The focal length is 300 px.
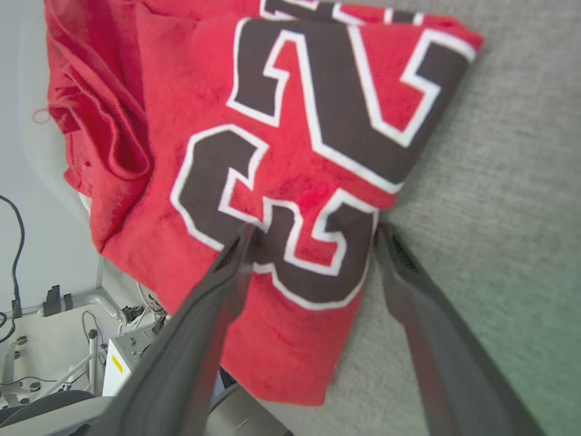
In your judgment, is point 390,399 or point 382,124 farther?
point 390,399

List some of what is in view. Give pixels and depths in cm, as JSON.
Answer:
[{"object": "garment", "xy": [288, 152], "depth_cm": 9.2}]

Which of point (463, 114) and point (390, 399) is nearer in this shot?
point (463, 114)

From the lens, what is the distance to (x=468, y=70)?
0.255 ft

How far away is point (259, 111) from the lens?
0.098 m

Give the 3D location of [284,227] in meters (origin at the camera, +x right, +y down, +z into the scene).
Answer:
(-0.002, 0.003, 0.097)

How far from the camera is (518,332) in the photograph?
79 mm

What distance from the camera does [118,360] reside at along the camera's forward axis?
27.72 inches

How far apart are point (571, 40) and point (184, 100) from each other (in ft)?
0.407

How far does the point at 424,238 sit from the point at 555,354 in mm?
46

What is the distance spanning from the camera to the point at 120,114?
139mm

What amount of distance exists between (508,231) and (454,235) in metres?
0.014

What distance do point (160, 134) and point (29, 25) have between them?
0.417m

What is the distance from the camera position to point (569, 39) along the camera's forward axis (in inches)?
2.51

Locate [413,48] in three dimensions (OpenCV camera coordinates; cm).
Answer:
(3.1, -4.4, 7.3)

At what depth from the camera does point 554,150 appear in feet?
0.225

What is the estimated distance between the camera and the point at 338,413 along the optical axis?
131mm

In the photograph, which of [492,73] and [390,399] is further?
[390,399]
